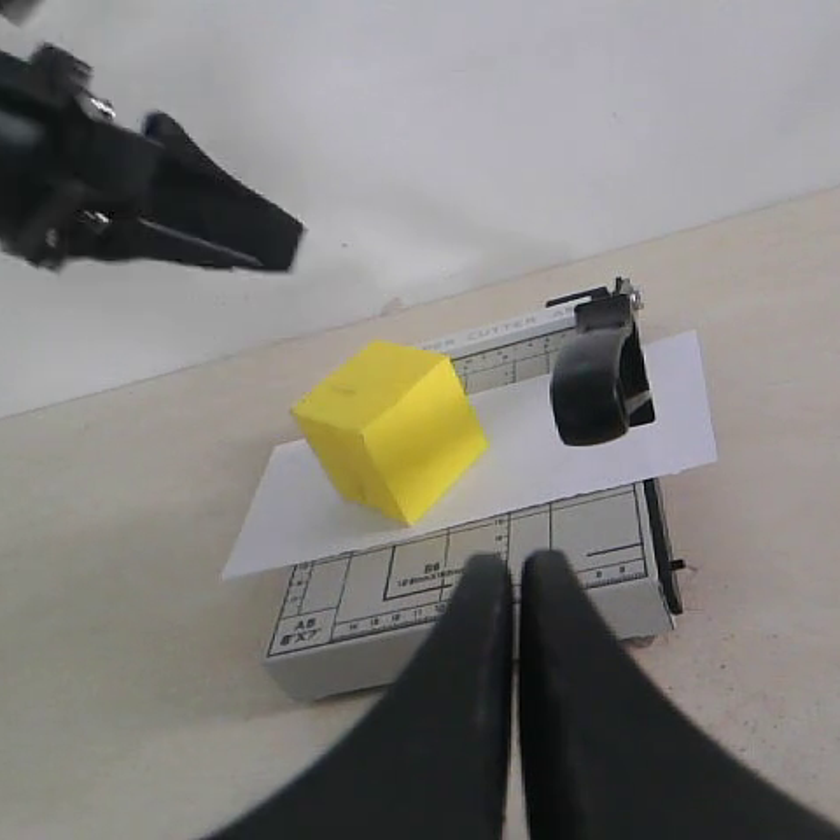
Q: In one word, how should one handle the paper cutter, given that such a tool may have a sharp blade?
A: Carefully
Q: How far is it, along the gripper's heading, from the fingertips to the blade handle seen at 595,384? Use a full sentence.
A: Along the tool axis, the blade handle seen at 595,384 sits beyond the tool tip by 4.1 inches.
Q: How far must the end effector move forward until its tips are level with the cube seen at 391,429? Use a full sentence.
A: Along where the gripper points, the separation between its tips and the cube seen at 391,429 is 10.3 inches.
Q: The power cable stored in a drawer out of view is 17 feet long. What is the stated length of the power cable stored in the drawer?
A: 17 feet
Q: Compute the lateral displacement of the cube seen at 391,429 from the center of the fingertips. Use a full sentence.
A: The lateral shift required before the jaws line up with the cube seen at 391,429 is 2.2 inches left.
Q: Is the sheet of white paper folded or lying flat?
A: The sheet of white paper is lying flat.
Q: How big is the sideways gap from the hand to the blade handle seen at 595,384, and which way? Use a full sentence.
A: The sideways correction needed to align the end effector with the blade handle seen at 595,384 is 0.8 inches right.
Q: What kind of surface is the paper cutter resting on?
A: The paper cutter is resting on a light beige, flat surface.
